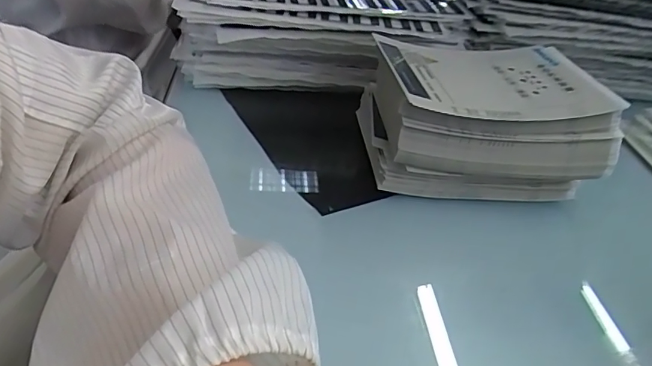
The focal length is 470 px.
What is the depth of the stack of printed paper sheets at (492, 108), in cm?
42.9
